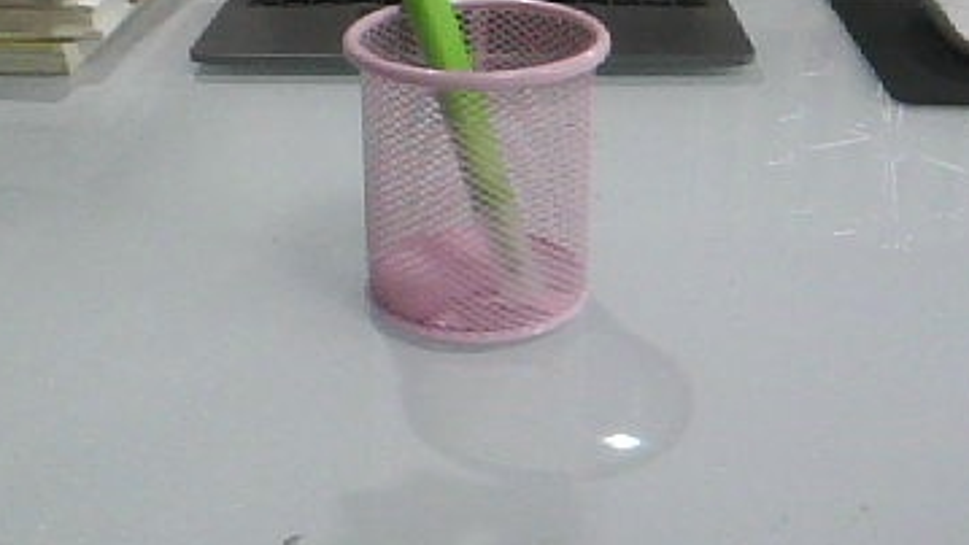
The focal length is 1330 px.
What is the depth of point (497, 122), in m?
0.421
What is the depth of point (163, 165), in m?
0.606
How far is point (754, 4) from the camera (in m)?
0.833
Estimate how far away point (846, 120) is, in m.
0.648
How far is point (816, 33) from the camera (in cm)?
77.7
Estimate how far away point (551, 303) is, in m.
0.456
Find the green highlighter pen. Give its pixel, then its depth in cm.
(435, 12), 46.8 cm
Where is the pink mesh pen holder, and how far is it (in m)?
(479, 111), 0.419 m
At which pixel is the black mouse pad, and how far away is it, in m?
(916, 47), 0.738 m
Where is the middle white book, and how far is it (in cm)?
(93, 9), 71.7 cm
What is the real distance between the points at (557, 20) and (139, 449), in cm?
20.5
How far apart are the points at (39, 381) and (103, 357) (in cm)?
2.3
